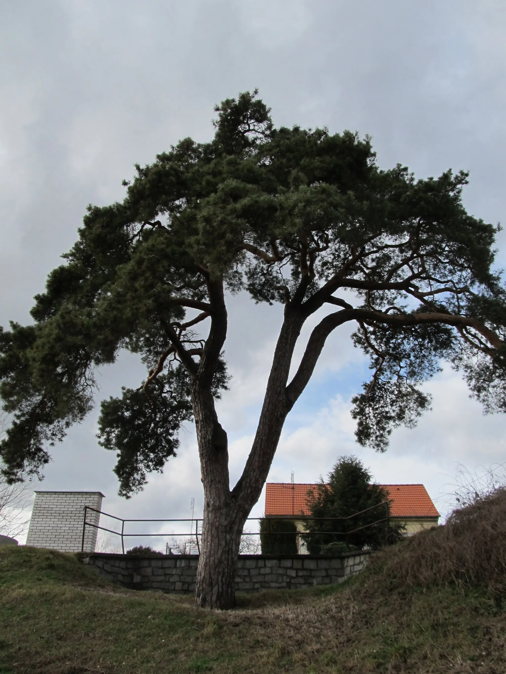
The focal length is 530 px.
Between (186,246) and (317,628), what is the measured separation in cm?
523

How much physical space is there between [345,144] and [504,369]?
436cm

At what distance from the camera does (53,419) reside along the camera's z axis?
9164mm

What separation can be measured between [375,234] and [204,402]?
3833mm

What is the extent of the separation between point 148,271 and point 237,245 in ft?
4.29

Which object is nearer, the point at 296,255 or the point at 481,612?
the point at 481,612

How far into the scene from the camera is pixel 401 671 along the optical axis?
15.8 feet

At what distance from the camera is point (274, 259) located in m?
8.75

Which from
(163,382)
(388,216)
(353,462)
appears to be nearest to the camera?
(388,216)

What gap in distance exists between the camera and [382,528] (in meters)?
11.4

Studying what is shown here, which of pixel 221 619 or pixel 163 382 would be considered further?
pixel 163 382

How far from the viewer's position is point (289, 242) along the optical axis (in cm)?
823

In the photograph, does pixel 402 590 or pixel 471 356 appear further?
pixel 471 356

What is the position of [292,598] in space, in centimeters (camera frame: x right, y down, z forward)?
(61, 411, 836)

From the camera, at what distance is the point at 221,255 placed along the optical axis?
7.11 m

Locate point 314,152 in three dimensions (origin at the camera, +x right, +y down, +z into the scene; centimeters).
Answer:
(100, -298, 860)

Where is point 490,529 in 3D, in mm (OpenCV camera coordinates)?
(2583, 2101, 5797)

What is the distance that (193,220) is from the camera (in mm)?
7875

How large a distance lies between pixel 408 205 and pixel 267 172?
90.9 inches

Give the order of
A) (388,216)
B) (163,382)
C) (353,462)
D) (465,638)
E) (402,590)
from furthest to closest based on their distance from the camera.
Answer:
(353,462) → (163,382) → (388,216) → (402,590) → (465,638)

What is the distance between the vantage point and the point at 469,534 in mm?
6082

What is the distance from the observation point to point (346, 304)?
31.1ft

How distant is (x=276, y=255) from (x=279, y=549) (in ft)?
23.7
